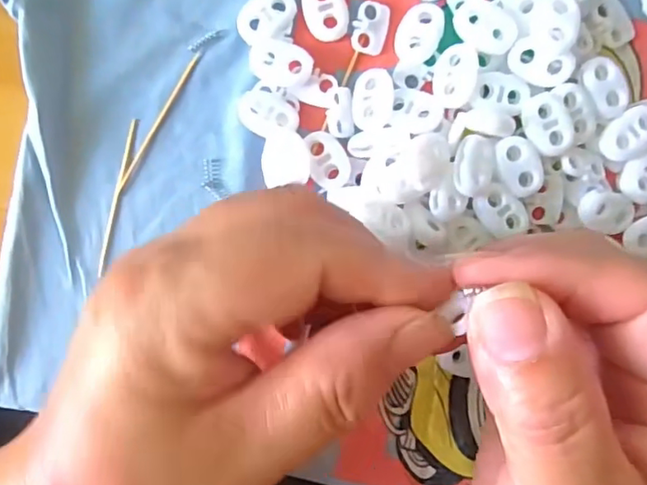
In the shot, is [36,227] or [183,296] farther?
[36,227]

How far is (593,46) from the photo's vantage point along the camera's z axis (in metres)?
0.220

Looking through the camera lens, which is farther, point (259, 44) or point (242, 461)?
point (259, 44)

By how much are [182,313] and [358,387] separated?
0.043m

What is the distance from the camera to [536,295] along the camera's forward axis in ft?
0.421

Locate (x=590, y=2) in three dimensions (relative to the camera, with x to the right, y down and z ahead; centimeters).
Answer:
(9.5, -8.6, 21.7)

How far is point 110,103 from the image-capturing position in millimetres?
207

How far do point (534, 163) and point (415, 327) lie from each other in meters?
0.105

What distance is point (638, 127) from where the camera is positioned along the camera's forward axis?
21.5 centimetres

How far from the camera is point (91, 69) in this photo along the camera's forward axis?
20.4 centimetres

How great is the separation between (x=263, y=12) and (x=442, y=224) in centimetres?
10.0

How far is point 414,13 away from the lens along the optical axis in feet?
0.695

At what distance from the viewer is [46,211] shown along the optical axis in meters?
0.206

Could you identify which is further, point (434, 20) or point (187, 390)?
point (434, 20)

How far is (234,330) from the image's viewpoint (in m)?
0.118

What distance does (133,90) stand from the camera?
0.208 meters

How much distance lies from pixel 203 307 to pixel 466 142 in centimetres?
12.6

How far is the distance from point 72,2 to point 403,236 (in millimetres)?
147

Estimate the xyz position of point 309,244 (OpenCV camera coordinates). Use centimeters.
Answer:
(-0.3, 0.0, 12.5)

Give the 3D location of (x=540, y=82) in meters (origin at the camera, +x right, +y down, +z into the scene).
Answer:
(0.077, -0.057, 0.215)

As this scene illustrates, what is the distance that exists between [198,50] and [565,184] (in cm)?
14.3
